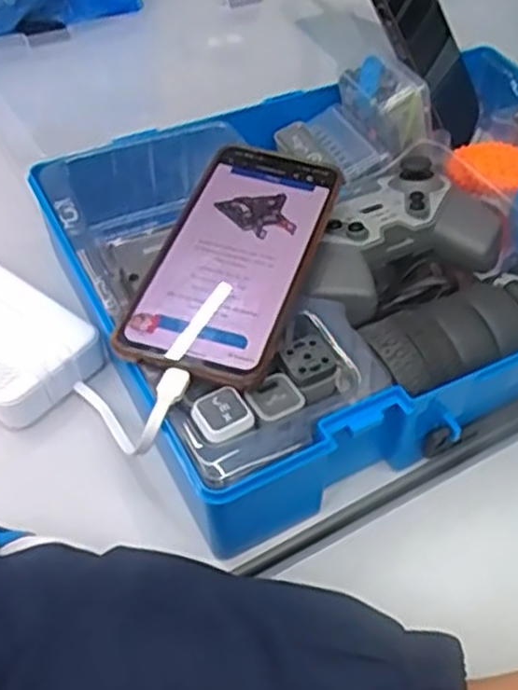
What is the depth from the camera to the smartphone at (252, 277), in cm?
39.3
